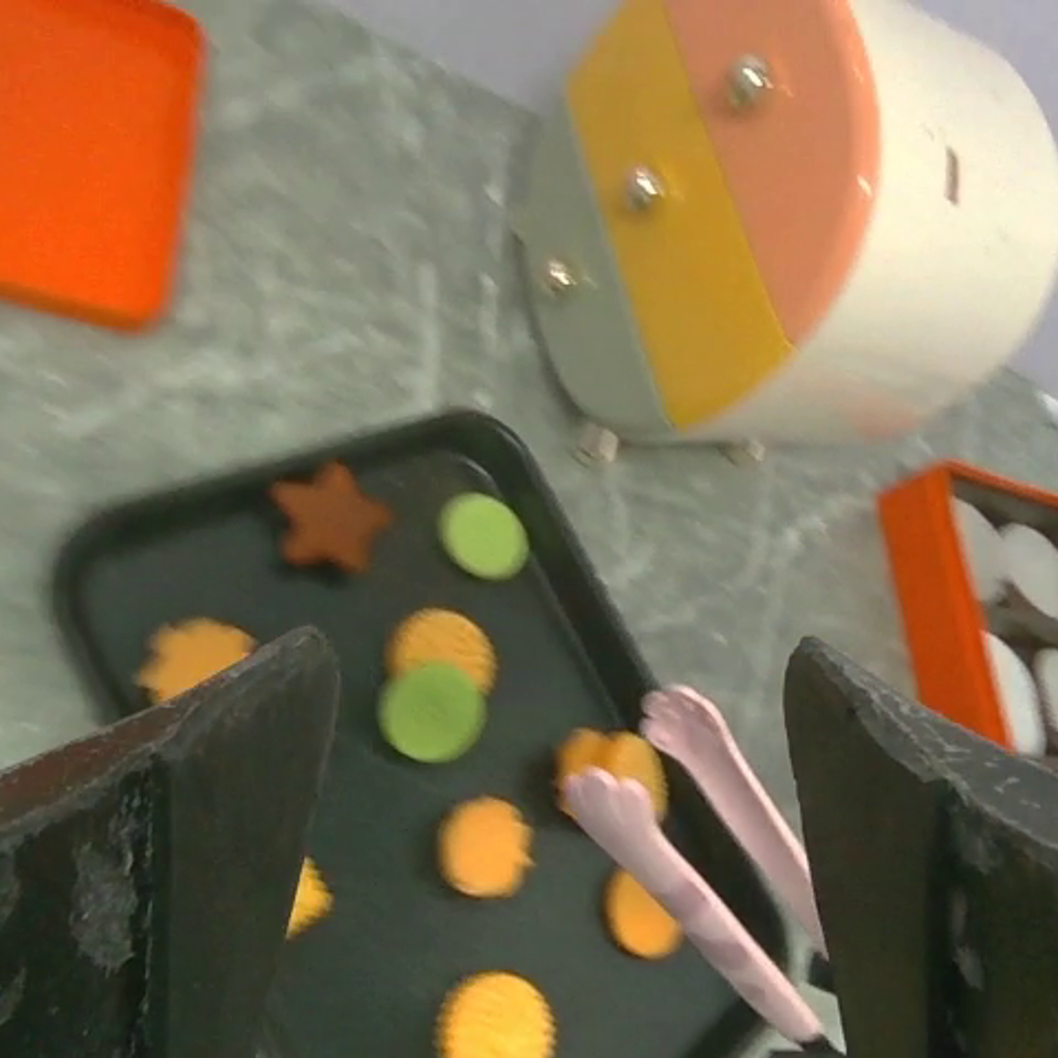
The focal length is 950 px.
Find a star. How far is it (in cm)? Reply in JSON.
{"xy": [336, 516], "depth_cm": 43.2}
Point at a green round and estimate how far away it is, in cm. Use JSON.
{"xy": [433, 710], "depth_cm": 42.4}
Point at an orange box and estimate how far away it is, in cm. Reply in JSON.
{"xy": [946, 618], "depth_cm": 63.3}
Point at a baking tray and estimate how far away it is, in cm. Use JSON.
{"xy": [175, 556], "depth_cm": 40.4}
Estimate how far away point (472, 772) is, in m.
0.442
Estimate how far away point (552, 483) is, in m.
0.536
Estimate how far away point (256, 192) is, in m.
0.500
